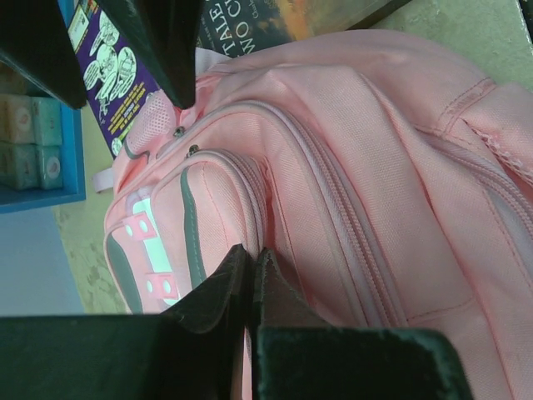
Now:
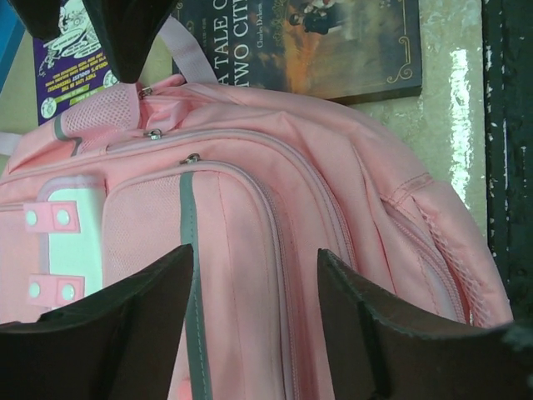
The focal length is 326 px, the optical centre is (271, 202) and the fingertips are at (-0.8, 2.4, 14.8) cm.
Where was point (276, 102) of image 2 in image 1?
[279, 56]
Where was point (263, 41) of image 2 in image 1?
[257, 10]
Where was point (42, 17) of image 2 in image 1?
[72, 89]
